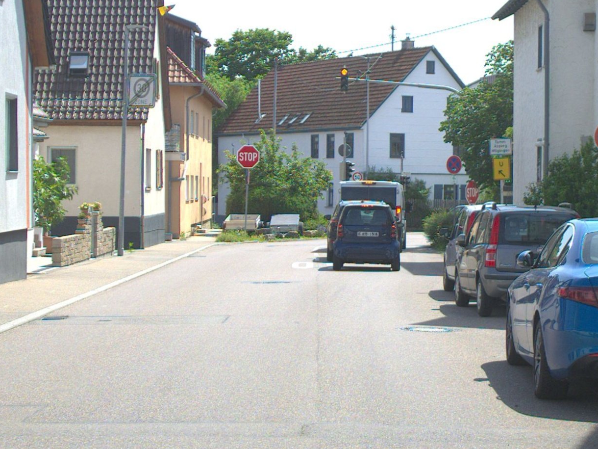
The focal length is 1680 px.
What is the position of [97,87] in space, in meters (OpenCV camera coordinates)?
(-6.23, -4.20, 51.84)

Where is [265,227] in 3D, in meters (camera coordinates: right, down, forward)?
(-1.39, 0.13, 69.29)

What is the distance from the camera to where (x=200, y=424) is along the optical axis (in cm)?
1168

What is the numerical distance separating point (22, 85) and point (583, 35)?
15.9m

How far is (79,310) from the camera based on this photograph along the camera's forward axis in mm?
24378

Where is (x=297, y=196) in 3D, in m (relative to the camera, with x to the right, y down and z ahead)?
(-0.06, -1.20, 71.56)

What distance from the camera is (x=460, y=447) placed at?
34.9 ft

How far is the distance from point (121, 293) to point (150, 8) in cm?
2618

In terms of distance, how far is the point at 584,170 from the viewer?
3748 cm

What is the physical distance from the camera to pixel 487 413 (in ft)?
41.1

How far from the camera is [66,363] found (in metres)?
16.4

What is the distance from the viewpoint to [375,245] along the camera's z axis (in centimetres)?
3798

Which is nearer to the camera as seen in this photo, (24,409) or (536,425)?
(536,425)

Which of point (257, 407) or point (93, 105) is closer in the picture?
point (257, 407)

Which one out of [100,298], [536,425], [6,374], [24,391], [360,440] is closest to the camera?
[360,440]

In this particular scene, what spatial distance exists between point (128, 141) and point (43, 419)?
39.4 meters

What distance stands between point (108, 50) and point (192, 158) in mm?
12804

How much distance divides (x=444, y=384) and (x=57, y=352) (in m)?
4.69

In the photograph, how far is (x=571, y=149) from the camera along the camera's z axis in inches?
1556

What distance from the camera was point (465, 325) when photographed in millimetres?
21764

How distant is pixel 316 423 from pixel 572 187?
26922 millimetres

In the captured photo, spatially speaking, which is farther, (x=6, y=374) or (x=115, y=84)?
(x=115, y=84)

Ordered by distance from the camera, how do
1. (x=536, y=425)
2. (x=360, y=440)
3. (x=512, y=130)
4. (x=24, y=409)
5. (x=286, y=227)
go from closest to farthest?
(x=360, y=440), (x=536, y=425), (x=24, y=409), (x=512, y=130), (x=286, y=227)
